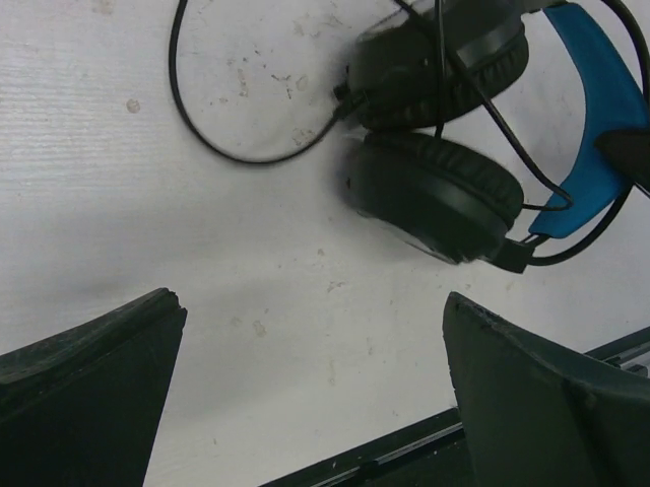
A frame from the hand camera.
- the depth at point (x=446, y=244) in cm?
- About 24.3 centimeters.
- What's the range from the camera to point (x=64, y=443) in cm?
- About 8.3 centimeters.
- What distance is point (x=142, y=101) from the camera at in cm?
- About 22.5 centimeters.
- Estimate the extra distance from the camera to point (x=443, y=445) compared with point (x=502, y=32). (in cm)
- About 16.6 centimeters.
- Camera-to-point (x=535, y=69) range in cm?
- About 38.7 centimeters.
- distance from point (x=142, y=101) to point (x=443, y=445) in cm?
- About 35.6 centimeters.
